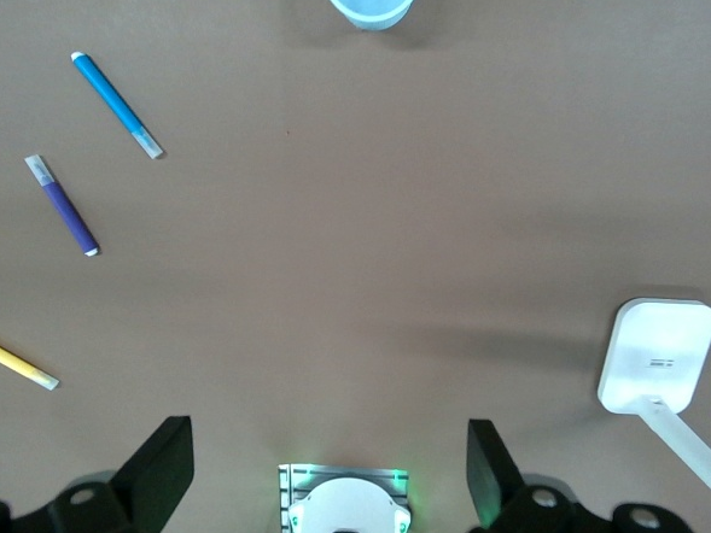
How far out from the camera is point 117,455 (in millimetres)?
720

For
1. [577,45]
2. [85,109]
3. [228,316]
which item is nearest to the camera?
[577,45]

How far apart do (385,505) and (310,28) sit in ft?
2.12

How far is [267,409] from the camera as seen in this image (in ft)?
2.21

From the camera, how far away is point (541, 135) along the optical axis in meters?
0.52

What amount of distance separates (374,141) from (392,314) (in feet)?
0.72

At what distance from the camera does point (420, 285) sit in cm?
59.2

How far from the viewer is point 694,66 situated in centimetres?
48.4

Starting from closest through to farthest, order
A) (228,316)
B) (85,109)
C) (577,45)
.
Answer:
(577,45) < (85,109) < (228,316)

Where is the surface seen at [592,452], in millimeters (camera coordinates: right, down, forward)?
(346, 273, 672)

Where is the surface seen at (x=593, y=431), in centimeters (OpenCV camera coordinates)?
(34.0, 23.6, 65.8)

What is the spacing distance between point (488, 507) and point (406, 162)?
0.46 metres

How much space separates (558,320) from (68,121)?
645mm

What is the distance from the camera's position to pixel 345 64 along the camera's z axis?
504 millimetres

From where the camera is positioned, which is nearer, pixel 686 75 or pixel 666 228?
pixel 686 75

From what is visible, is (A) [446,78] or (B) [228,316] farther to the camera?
(B) [228,316]

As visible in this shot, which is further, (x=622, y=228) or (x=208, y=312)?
(x=208, y=312)

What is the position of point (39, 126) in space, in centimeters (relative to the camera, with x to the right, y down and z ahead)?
(-36.8, -16.4, 54.6)

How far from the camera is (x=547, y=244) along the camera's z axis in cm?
56.4

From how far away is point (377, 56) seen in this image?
49.9 centimetres

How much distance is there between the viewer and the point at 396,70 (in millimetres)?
503

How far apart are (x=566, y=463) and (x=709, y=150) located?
1.523 ft

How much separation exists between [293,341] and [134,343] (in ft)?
0.72
